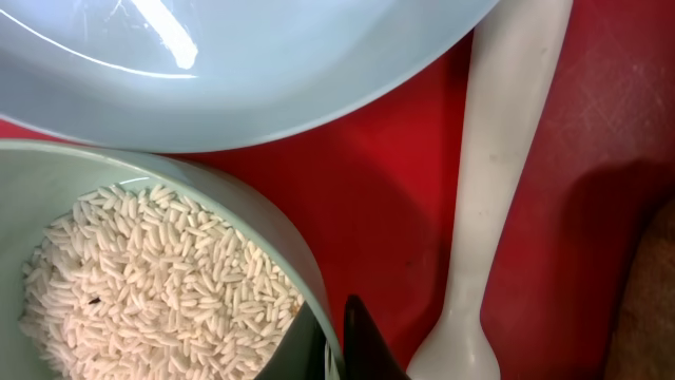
Can you tell how far the white spoon at (x=497, y=190) is from the camera? Report lengths in meters. Leave out the unit.
Answer:
0.098
Determine whether point (x=219, y=18) is positioned farther from the camera than point (x=343, y=306).
Answer:
No
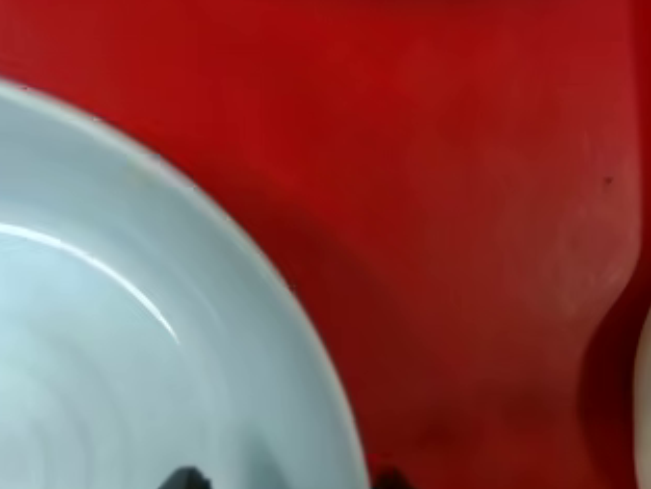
Can you tell how far point (x=335, y=11) is from the camera? Report lengths in meters. Leave out the unit.
Answer:
0.130
Determine whether point (x=269, y=32) is positioned farther from the camera than point (x=15, y=121).
Answer:
Yes
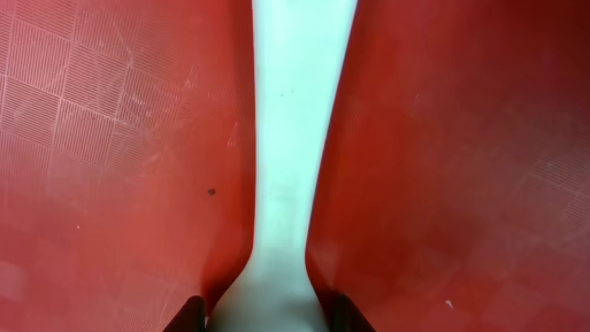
Can you tell how far the white spoon at (x=289, y=145) is from the camera? Report lengths in meters. Leave out the unit.
Answer:
0.077
Determine whether point (x=181, y=322) is positioned farther from the camera than point (x=20, y=290).
Answer:
No
